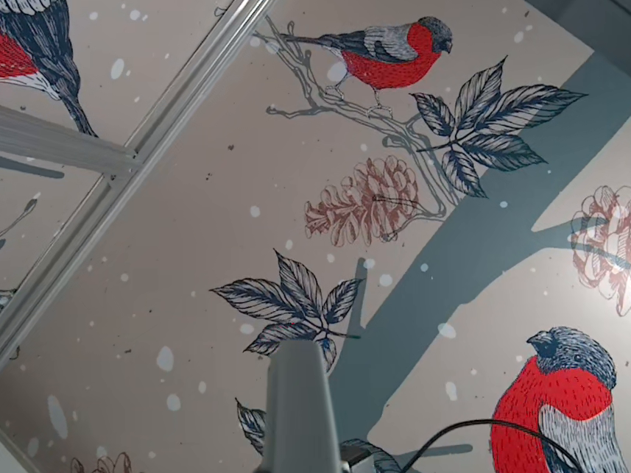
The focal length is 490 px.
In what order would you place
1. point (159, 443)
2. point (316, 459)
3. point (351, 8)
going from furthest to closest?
point (159, 443), point (351, 8), point (316, 459)

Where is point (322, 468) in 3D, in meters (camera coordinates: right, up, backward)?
(0.001, -0.031, -0.073)

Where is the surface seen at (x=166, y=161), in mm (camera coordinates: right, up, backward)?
(-233, 111, -762)

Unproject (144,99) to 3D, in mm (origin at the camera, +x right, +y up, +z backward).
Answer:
(-248, 186, -698)

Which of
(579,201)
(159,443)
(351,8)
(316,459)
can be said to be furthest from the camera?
(159,443)

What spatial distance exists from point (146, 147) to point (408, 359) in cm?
48.2

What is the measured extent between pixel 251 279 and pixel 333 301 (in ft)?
0.408

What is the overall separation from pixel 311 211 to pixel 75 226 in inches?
14.45

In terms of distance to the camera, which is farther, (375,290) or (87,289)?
(87,289)

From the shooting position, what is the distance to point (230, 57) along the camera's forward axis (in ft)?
2.445

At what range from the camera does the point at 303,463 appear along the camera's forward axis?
2.89 inches

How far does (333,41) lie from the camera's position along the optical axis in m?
0.721

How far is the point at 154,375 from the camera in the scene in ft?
2.502

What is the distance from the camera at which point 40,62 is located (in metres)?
0.506

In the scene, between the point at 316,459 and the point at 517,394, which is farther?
the point at 517,394

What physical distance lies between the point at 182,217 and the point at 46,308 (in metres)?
0.268

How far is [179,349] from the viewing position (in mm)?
755

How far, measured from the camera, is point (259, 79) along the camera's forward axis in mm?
740

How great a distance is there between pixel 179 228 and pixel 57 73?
11.12 inches

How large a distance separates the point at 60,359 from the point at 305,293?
1.341 ft

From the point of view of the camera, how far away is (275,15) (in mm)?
739

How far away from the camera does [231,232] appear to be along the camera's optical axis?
74.3cm

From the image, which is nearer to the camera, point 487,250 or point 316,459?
point 316,459
